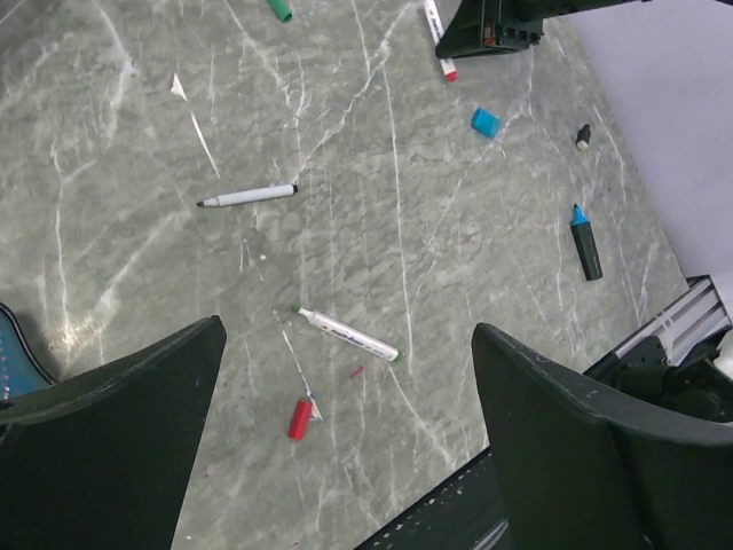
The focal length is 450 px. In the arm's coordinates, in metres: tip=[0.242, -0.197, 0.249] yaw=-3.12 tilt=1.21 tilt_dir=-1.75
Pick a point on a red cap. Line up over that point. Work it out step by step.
Red cap: at (301, 415)
Where the gripper would land: (221, 372)
Offset right in the picture ≈ 0.064 m
Offset up in the picture ≈ -0.032 m
Picture right, in the arm's axes = (cos(yaw), sin(yaw)) = (cos(-3.12), sin(-3.12)) = (-1.000, -0.022)
Picture up, in the arm's axes = (-sin(yaw), cos(yaw)) = (0.022, -1.000)
Move = offset right * picture right + offset up * picture up = 0.064 * (-1.000, -0.022) + (-0.032) * (0.022, -1.000) = (-0.065, 0.031) m
Target = tip + move = (0.242, -0.197) + (-0.065, 0.031) = (0.177, -0.166) m
Distance to move = sqrt((-0.065)^2 + 0.031^2) = 0.072 m
Lined up to begin with (within 0.02 m)? 0.072 >= 0.02, so no
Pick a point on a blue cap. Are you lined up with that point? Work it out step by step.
Blue cap: at (485, 123)
Where the gripper would land: (221, 372)
Offset right in the picture ≈ 0.267 m
Offset up in the picture ≈ 0.295 m
Picture right, in the arm's axes = (cos(yaw), sin(yaw)) = (cos(-3.12), sin(-3.12)) = (-1.000, -0.022)
Picture up, in the arm's axes = (-sin(yaw), cos(yaw)) = (0.022, -1.000)
Move = offset right * picture right + offset up * picture up = 0.267 * (-1.000, -0.022) + 0.295 * (0.022, -1.000) = (-0.261, -0.301) m
Target = tip + move = (0.242, -0.197) + (-0.261, -0.301) = (-0.019, -0.498) m
Distance to move = sqrt((-0.261)^2 + (-0.301)^2) = 0.398 m
Lined up (within 0.02 m)? 0.398 >= 0.02, so no
